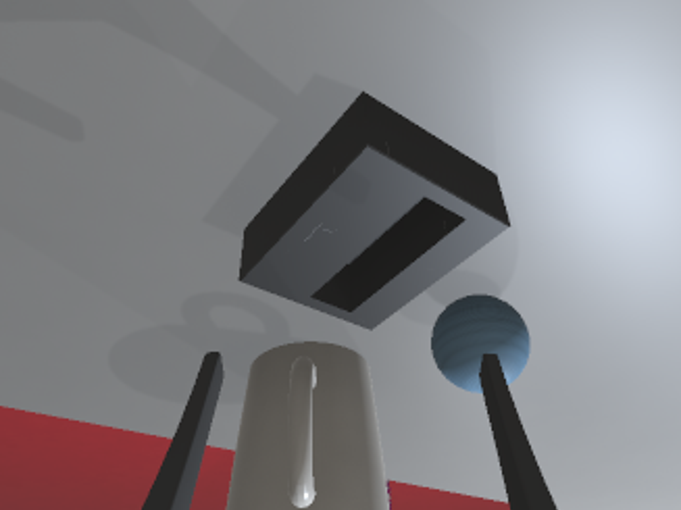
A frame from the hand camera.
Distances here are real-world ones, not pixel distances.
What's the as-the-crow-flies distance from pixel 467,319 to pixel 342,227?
0.080 meters
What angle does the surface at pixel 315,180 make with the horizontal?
89°
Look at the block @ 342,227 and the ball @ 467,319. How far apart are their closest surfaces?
0.029 meters
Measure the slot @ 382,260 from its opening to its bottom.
0.024 meters
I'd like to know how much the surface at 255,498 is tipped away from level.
87°
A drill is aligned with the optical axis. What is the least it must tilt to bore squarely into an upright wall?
40°
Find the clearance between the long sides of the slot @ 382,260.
0.019 meters
